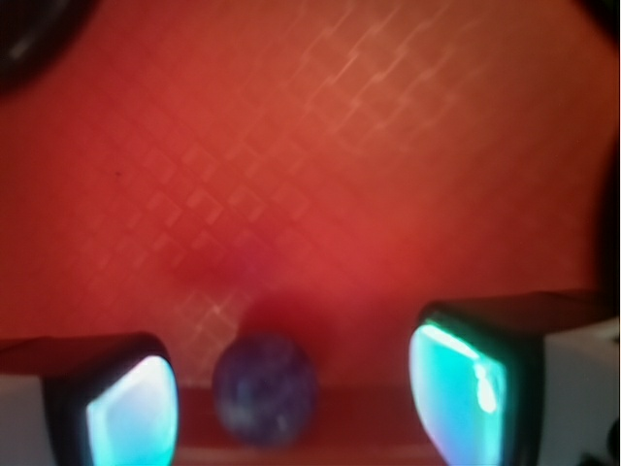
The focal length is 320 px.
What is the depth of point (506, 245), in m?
0.077
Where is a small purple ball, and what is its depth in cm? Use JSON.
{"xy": [264, 385], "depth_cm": 6.9}
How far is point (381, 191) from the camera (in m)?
0.078
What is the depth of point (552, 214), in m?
0.075
